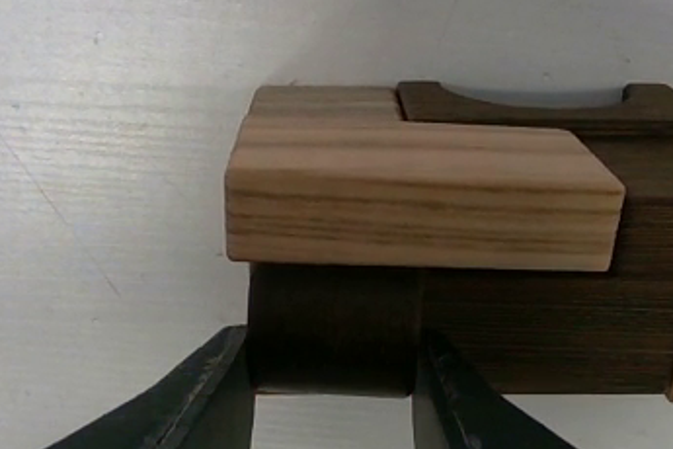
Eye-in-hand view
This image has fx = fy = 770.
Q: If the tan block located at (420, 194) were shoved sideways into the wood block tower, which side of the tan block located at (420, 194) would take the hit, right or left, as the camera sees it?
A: right
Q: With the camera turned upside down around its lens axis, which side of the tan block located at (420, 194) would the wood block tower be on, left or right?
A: left
